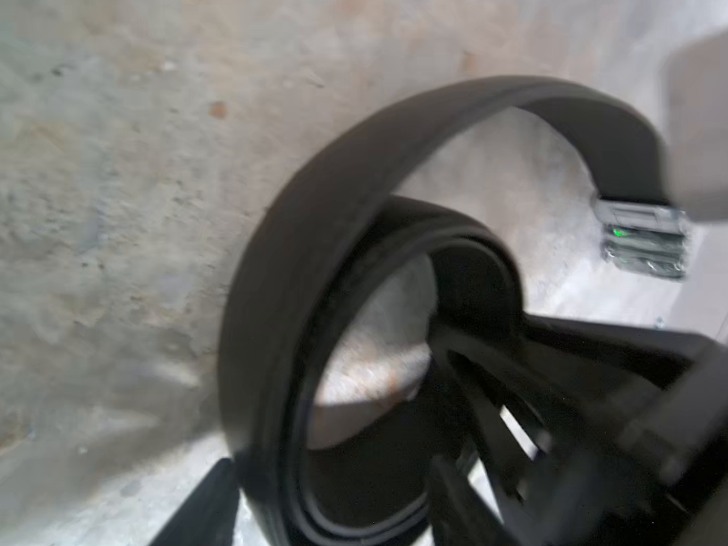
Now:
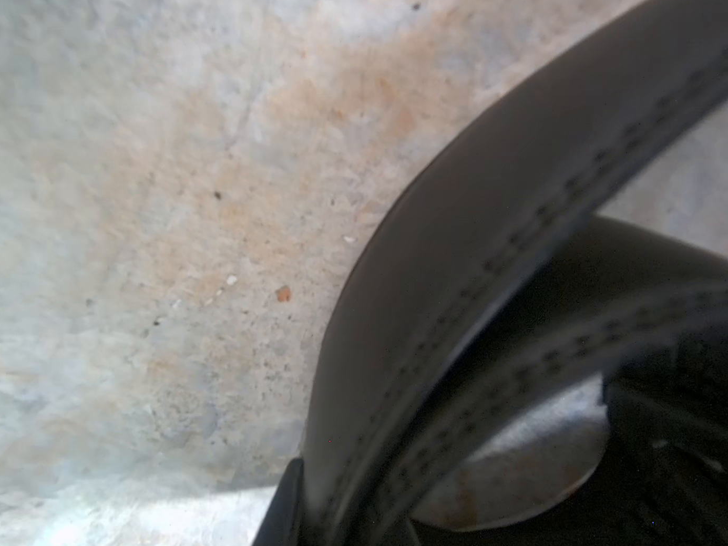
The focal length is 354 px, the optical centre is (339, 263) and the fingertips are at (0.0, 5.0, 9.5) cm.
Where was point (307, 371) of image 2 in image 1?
[218, 207]
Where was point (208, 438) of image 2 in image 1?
[80, 257]
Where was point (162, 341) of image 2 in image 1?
[58, 101]
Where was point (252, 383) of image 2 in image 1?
[157, 200]
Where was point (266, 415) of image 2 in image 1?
[162, 246]
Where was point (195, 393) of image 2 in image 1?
[81, 189]
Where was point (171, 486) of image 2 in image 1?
[0, 318]
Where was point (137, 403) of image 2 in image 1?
out of view
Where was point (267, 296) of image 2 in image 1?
[201, 104]
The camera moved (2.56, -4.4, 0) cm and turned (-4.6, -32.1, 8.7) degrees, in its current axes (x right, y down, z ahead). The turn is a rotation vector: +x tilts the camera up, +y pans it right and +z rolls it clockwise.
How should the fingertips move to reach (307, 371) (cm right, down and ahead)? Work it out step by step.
Match in image 1: (218, 207)
Lens distortion: small
Corrected for the turn = (218, 207) rotated by (4.6, 32.1, -8.7) degrees = (412, 183)
Parallax in y = 183 − 371 = -188 px
Pixels from centre = 183 − 263 = -80 px
Depth = (focal length × move down − pixels from centre × move ahead) / parallax = (354 × (-4.4) − (-80) × 0) / (-188) = (-1557.6 − 0) / (-188) = -1557.6 / (-188) = 8.3 cm
Right of the camera = (x − centre x) × depth / focal length = (307 − 339) × 8.3 / 354 = -0.8 cm
Down from the camera = (y − centre y) × depth / focal length = (371 − 263) × 8.3 / 354 = 2.5 cm
From the fingertips = (right, down, depth) − fingertips = (-0.8, 2.5, 8.3) − (0.0, 5.0, 9.5) = (-0.8, -2.5, -1.2) cm
Between the fingers? no
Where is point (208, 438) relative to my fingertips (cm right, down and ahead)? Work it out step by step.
Match in image 1: (80, 257)
Lens distortion: small
Corrected for the turn = (80, 257) rotated by (4.6, 32.1, -8.7) degrees = (313, 250)
Parallax in y = 250 − 438 = -188 px
Pixels from centre = 250 − 263 = -13 px
Depth = (focal length × move down − pixels from centre × move ahead) / parallax = (354 × (-4.4) − (-13) × 0) / (-188) = (-1557.6 − 0) / (-188) = -1557.6 / (-188) = 8.3 cm
Right of the camera ≈ -3.0 cm
Down from the camera ≈ 3.8 cm
From the fingertips = (right, down, depth) − fingertips = (-3.0, 3.8, 8.3) − (0.0, 5.0, 9.5) = (-3.0, -1.2, -1.2) cm
Between the fingers? maybe
